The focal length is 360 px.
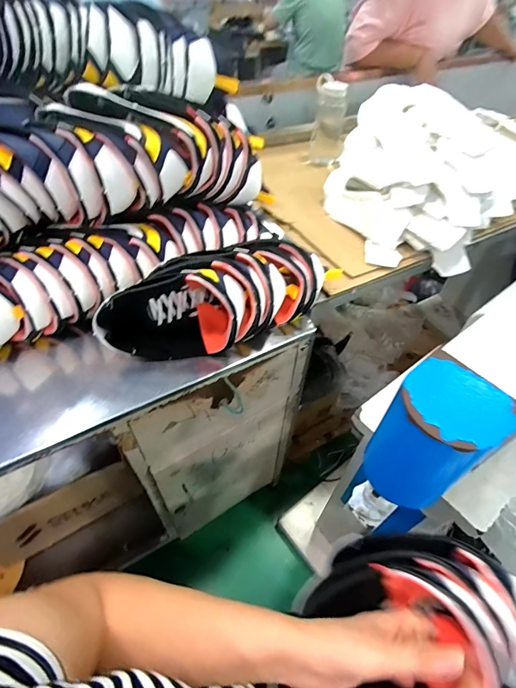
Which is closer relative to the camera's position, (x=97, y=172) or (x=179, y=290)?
(x=97, y=172)

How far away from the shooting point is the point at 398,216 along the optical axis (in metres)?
0.772

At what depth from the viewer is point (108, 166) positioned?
49.6 cm

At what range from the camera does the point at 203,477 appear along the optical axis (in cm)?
83.2

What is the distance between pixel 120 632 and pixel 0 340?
45.7 centimetres

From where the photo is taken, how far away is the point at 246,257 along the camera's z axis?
55.9cm

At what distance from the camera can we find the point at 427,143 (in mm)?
774

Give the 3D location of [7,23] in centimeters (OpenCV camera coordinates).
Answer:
(-36.7, -47.0, 53.0)

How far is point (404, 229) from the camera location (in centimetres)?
76.7

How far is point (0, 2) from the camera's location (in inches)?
20.38

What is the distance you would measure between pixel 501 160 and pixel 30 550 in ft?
4.912

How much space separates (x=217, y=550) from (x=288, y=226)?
3.253ft

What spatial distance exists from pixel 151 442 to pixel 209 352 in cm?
20.0

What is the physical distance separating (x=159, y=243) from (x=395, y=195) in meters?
0.514

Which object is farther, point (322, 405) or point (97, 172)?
point (322, 405)

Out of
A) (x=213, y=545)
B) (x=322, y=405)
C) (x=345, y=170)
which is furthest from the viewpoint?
(x=322, y=405)

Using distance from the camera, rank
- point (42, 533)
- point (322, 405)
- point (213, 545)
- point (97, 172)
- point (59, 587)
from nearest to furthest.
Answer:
point (59, 587) → point (97, 172) → point (42, 533) → point (213, 545) → point (322, 405)

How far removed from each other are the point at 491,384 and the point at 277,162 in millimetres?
969

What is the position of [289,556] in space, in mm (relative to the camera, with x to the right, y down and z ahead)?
(98, 651, 1107)

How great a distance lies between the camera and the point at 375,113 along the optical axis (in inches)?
33.56

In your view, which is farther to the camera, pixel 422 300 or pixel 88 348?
pixel 422 300

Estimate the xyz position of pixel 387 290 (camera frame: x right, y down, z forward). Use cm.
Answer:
(63.4, -25.9, 176.4)

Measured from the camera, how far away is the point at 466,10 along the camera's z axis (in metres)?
1.302
